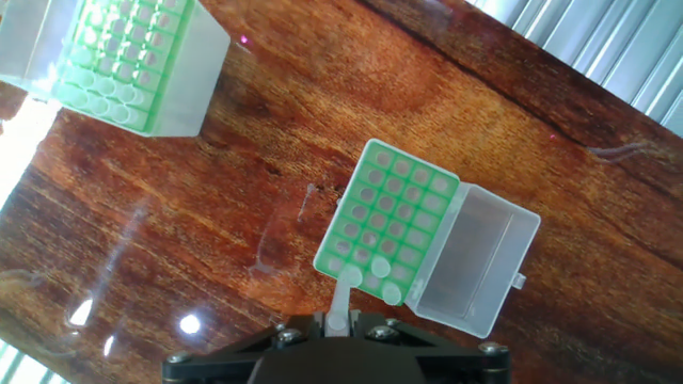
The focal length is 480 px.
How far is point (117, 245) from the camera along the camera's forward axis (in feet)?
1.81

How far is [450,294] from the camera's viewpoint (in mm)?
543

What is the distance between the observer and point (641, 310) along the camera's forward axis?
1.824ft

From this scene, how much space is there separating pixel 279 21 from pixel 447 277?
341 millimetres

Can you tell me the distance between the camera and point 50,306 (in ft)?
1.83

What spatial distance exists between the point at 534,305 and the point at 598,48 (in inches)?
11.67

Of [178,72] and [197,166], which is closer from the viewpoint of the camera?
[178,72]

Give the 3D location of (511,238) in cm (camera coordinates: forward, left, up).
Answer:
(48.7, -16.8, -5.1)

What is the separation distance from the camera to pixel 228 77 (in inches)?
21.14

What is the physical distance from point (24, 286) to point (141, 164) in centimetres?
19.9

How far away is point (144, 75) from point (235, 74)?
0.484ft

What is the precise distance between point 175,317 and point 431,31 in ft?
1.43

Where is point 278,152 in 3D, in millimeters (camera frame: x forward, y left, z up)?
(544, 75, 40)

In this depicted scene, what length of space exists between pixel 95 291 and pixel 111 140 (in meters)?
0.17

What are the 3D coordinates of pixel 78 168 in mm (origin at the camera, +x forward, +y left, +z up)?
(546, 300, 22)

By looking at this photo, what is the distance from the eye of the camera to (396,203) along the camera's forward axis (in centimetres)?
41.3

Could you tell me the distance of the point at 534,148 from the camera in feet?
1.77

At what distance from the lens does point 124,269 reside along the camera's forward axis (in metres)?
0.56

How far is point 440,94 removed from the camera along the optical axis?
537 mm

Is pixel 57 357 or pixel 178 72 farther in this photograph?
pixel 57 357

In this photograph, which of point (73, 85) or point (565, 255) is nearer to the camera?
point (73, 85)
